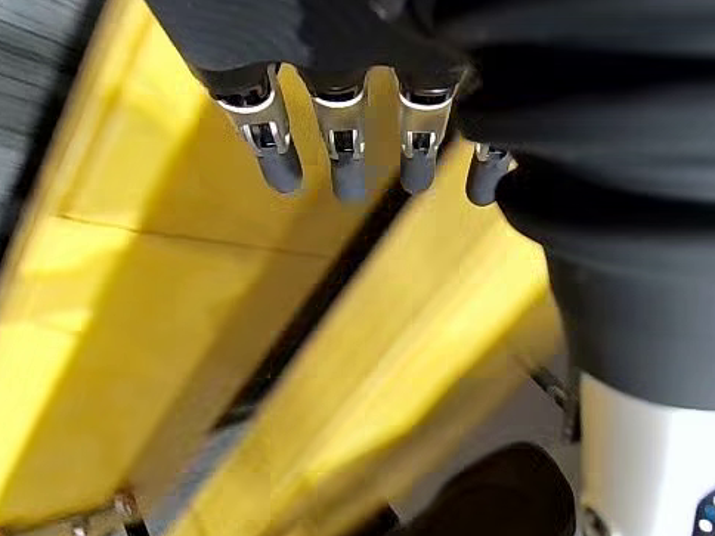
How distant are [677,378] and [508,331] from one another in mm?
276

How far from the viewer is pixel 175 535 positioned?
35.0 centimetres

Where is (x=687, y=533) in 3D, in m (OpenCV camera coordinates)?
(0.055, 0.044, 0.074)

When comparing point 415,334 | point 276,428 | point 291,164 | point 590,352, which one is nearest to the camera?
point 590,352

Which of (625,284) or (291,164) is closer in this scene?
(625,284)

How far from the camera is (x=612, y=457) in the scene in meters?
0.08

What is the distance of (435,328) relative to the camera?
0.23m

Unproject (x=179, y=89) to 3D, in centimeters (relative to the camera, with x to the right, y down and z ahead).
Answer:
(-16.6, -16.8, 45.3)

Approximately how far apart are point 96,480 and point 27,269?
494 mm

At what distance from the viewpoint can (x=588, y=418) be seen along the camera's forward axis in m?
0.08

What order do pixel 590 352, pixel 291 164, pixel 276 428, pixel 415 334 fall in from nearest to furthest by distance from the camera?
pixel 590 352 → pixel 291 164 → pixel 415 334 → pixel 276 428

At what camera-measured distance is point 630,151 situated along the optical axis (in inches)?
2.01

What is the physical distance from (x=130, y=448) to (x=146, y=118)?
1.967ft

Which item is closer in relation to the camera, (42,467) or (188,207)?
(188,207)

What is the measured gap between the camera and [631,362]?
66mm

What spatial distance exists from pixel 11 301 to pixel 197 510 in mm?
327

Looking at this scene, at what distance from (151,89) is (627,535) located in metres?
0.47

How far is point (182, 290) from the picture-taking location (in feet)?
2.08

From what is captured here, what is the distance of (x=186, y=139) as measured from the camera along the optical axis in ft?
1.61

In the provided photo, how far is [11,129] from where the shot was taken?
0.57 m

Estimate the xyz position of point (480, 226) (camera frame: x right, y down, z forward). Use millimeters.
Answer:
(56, -19, 209)

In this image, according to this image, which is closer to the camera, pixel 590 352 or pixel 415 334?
pixel 590 352

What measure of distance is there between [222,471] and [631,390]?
0.30 metres
